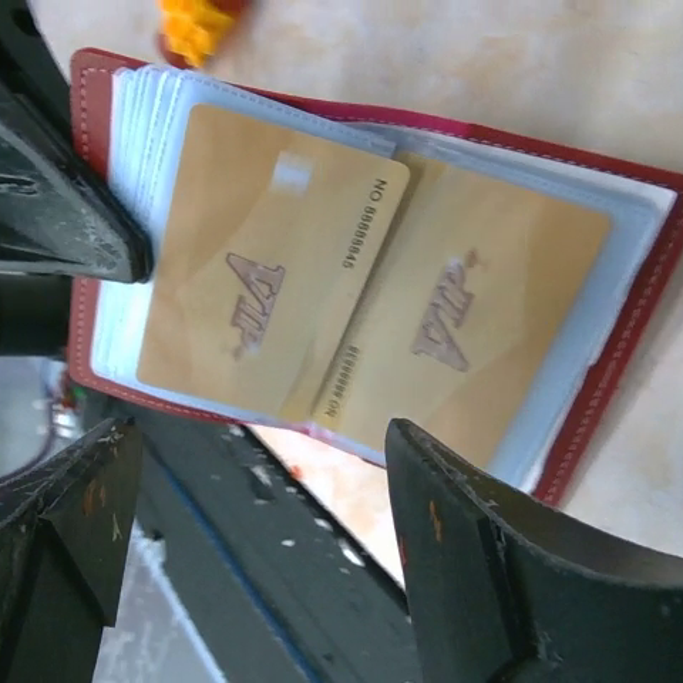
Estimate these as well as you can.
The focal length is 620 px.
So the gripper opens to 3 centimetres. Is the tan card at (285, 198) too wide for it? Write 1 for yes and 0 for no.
1
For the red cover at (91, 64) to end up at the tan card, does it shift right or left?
Right.
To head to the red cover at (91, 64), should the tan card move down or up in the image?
Up.
